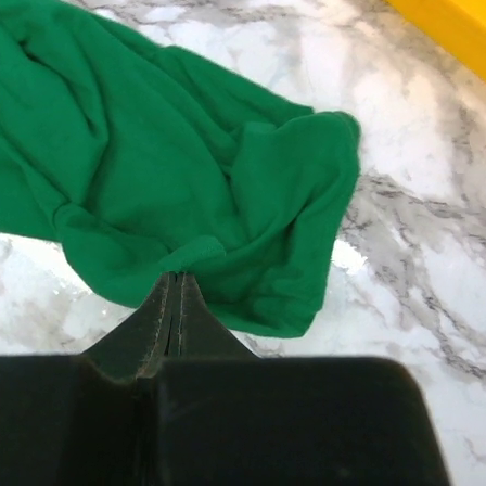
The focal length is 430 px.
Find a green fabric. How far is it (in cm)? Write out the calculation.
Location: (8, 111)
Opposite edges: (46, 239), (124, 26)
Apparent size = sqrt((124 - 46)^2 + (239 - 26)^2) = 227 px
Real size ≈ 16.5 cm
Distance from the camera = focal length * real size / apparent size = 430 * 16.5 / 227 = 31.3 cm
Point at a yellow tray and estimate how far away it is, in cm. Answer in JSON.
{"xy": [477, 9], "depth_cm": 24.3}
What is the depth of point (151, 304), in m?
0.112
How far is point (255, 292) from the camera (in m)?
0.303
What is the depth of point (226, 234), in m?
0.294
